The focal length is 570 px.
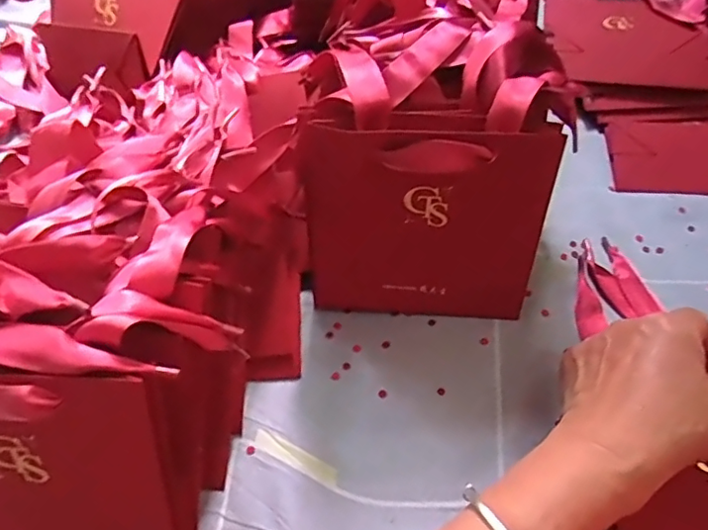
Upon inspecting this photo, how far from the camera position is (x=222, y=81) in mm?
438

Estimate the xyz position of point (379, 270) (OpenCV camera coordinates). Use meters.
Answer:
(0.017, 0.004, 0.370)

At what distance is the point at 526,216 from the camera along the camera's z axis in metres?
0.347

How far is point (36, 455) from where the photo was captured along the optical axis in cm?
27.3

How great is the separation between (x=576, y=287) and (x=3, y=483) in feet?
1.169

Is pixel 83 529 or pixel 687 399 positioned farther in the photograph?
pixel 83 529

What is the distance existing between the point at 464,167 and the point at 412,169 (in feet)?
0.093

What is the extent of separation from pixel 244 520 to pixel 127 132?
274 millimetres

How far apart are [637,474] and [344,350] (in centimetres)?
19.2

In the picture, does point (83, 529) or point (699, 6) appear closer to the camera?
point (83, 529)

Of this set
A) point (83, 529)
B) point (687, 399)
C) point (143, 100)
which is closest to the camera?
point (687, 399)

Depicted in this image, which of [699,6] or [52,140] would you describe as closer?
[52,140]

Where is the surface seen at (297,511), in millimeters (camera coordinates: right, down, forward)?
(-32, 139, 324)

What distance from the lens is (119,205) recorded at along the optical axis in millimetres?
329

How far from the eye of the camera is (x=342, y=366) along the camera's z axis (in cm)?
37.5

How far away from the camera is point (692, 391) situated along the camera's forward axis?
266 mm

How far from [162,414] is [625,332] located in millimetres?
235

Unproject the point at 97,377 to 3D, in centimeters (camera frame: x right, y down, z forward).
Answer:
(-10.7, 4.7, 24.5)

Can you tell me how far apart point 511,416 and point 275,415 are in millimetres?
146

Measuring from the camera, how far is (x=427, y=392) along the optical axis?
359 mm

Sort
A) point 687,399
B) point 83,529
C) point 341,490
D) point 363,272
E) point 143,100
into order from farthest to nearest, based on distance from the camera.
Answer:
point 143,100
point 363,272
point 341,490
point 83,529
point 687,399

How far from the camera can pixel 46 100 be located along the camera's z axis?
1.791 feet

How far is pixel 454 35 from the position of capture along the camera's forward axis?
0.340 meters
